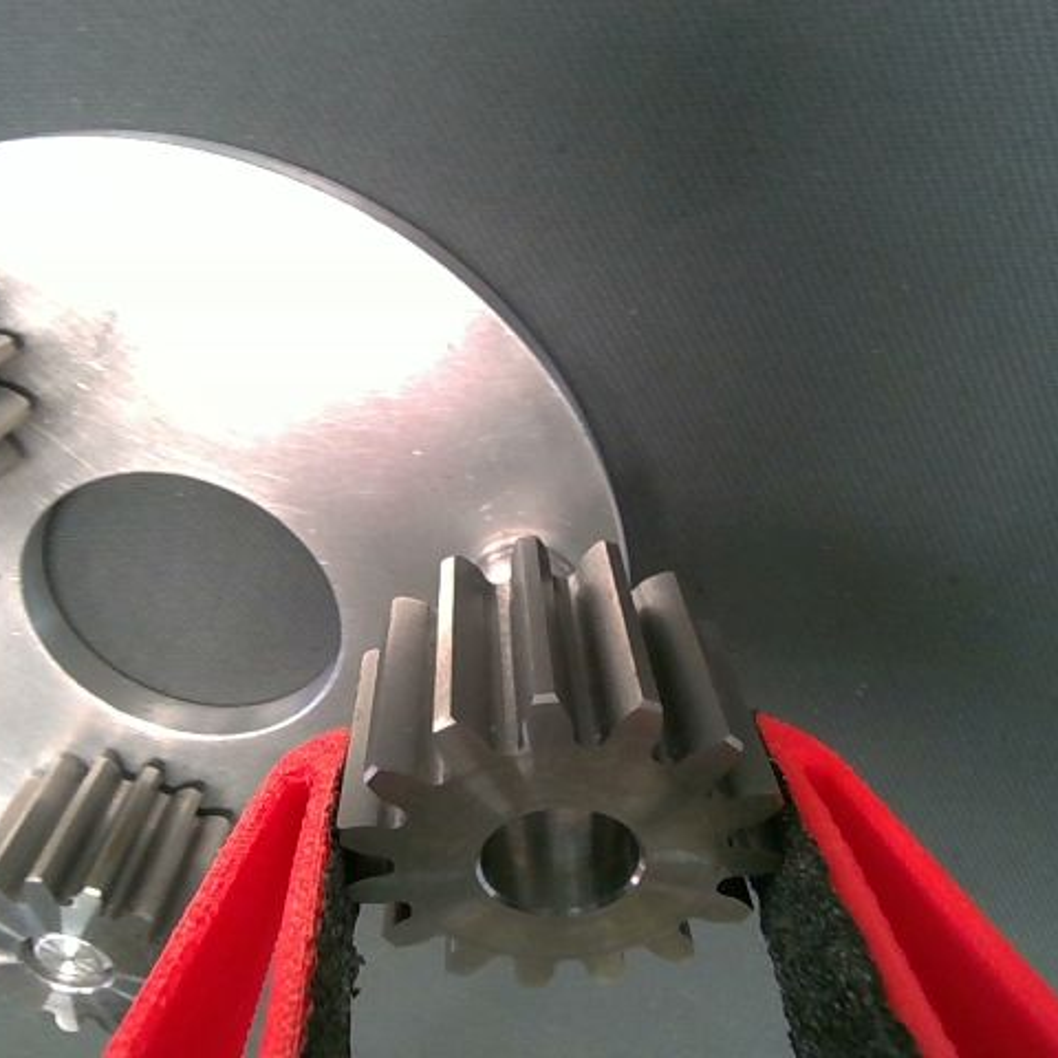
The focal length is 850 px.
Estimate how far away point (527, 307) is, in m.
0.110
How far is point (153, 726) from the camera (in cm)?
14.2
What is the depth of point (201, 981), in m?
0.067
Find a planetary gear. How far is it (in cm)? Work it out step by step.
Location: (65, 904)
Endpoints: (15, 991), (144, 767)
Apparent size = √((144 − 15)² + (991 − 767)²) = 258 px
True size ≈ 4.0 cm
Depth = focal length × true size ÷ apparent size = 850 × 4.0 ÷ 258 = 13.2 cm
